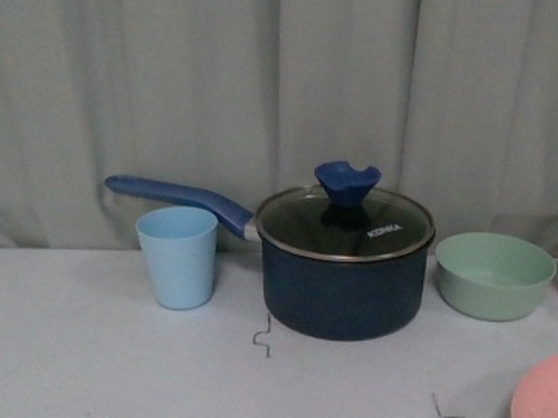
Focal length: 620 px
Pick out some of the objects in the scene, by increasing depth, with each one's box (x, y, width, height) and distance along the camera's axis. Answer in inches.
dark blue saucepan: [105, 161, 331, 180]; 20.4 in
blue cup: [136, 206, 81, 104]; 22.1 in
green bowl: [436, 232, 120, 90]; 26.4 in

